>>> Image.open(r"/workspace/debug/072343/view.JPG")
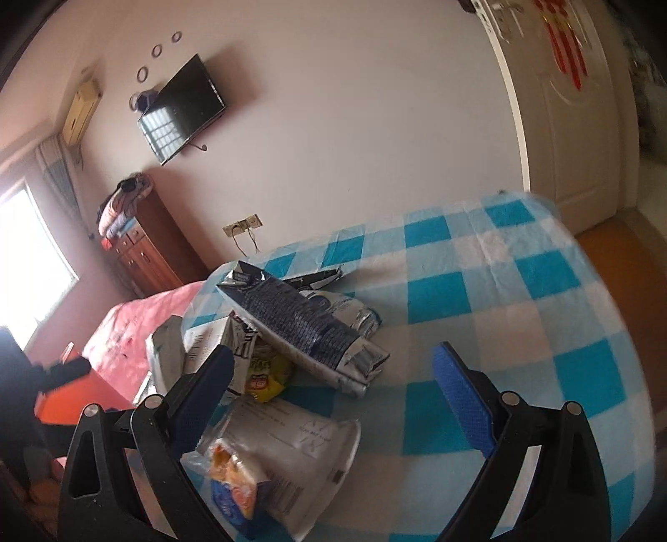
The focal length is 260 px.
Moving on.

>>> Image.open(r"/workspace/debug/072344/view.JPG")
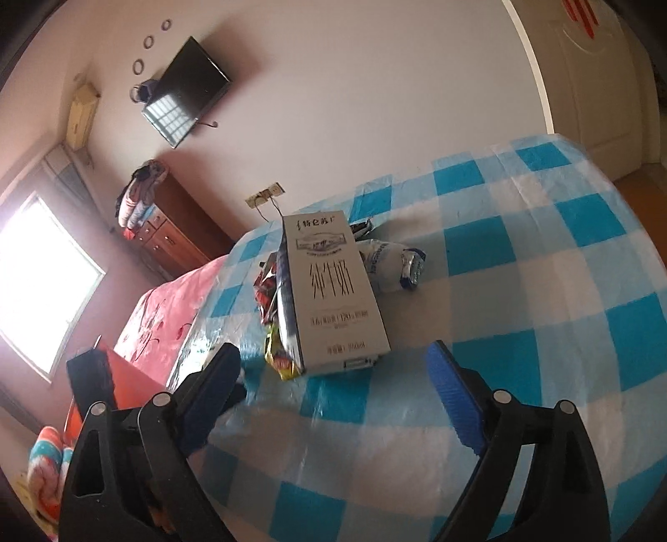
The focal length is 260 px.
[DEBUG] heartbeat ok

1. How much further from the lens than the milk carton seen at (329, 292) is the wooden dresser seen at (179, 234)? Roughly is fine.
~1587 millimeters
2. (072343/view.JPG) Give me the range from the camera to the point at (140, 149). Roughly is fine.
~1366 millimeters
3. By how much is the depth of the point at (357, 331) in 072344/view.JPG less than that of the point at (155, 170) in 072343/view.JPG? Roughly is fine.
1342 millimeters
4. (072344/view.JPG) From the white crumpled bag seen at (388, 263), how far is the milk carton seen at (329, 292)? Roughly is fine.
~61 millimeters
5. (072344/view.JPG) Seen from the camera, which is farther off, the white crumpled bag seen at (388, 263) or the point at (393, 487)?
The white crumpled bag seen at (388, 263)
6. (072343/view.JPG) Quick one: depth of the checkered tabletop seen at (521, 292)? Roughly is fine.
~178 millimeters
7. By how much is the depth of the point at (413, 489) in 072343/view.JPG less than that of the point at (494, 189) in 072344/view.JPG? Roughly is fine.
99 millimeters
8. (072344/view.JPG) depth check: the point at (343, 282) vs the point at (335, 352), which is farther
The point at (343, 282)
